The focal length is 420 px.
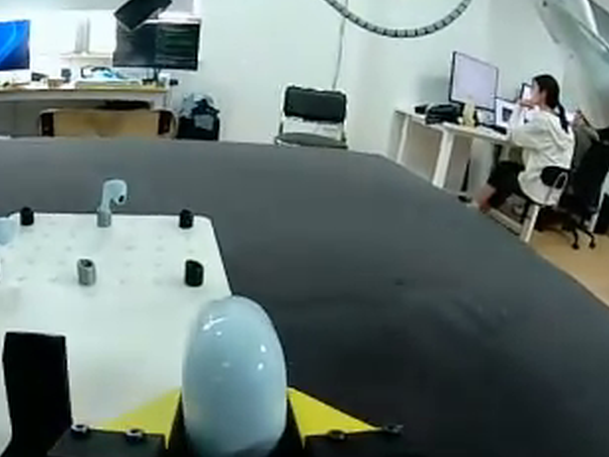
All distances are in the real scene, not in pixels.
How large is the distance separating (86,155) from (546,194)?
258.1 cm

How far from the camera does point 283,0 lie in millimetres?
2537

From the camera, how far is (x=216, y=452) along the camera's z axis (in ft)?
0.270

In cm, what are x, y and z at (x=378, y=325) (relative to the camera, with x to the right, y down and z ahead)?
(4.3, 5.4, 23.0)

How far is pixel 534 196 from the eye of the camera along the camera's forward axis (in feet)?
7.655

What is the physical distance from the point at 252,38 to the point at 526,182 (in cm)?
199.9

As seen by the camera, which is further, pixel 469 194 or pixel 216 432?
pixel 469 194

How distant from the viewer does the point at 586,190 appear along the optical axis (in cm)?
288.6

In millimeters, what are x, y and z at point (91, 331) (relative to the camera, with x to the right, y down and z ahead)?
(-96, 48, 169)

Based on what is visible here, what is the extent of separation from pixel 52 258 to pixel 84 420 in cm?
13.5

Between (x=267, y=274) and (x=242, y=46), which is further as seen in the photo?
(x=242, y=46)

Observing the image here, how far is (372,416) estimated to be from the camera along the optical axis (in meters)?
0.163

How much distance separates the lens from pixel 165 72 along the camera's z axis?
8.039ft

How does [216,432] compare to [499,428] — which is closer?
[216,432]

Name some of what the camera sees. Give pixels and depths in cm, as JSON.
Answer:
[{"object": "white board", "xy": [119, 317], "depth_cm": 18.5}, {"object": "earbud case", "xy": [234, 382], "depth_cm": 8.4}]

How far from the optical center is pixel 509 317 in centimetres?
26.0

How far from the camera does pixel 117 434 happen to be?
77 millimetres

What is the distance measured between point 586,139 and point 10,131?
4251mm
